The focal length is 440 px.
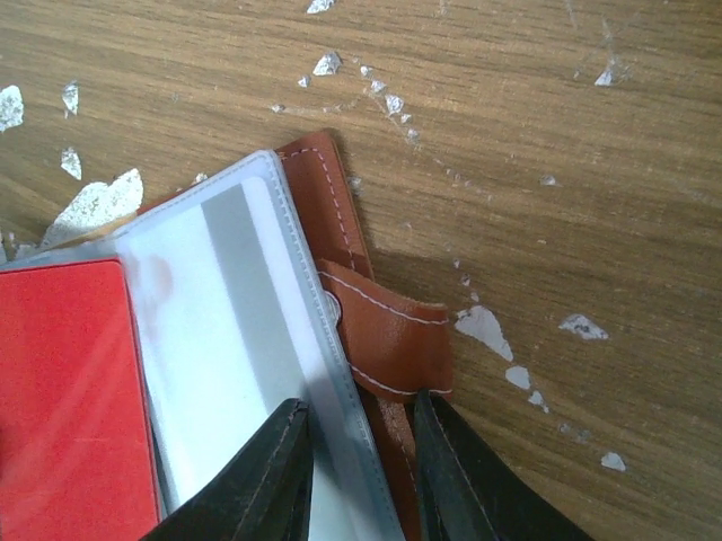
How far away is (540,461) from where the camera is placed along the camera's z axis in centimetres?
9.0

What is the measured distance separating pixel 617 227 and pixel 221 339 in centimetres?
8.8

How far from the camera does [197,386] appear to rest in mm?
107

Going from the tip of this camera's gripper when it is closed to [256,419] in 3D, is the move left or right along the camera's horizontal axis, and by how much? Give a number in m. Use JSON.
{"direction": "left", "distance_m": 0.025}

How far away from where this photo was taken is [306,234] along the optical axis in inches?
3.88

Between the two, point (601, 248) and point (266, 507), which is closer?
point (266, 507)

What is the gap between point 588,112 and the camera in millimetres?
85

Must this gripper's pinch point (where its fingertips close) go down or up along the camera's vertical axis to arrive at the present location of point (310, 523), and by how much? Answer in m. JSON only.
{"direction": "down", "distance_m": 0.022}

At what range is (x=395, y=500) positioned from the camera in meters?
0.092

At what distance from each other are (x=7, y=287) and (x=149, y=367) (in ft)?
0.128

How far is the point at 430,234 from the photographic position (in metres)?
0.096

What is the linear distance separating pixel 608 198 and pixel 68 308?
126 millimetres

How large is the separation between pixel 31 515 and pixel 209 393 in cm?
5.9

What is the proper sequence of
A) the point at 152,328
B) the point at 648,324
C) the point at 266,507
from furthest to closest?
the point at 152,328 → the point at 648,324 → the point at 266,507

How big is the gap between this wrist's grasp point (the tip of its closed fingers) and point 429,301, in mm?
30

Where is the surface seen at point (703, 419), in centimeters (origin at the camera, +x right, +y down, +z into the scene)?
(6.3, 2.7, 8.0)

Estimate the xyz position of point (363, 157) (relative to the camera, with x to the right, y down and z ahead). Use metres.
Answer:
(0.000, -0.026, 0.100)

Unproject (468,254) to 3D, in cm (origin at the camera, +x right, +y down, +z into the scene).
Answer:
(2.2, -0.4, 9.3)

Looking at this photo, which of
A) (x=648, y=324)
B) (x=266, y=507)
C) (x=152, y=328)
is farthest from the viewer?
(x=152, y=328)

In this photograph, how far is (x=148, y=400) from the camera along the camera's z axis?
11.2 cm

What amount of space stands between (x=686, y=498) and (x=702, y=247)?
0.154ft

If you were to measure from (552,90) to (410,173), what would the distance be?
0.032 meters

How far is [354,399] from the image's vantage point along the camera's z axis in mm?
91

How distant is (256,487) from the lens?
2.38 inches

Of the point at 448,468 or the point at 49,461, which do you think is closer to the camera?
the point at 448,468

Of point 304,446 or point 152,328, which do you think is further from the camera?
point 152,328

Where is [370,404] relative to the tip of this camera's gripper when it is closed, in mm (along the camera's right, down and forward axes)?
(1, -5, -3)
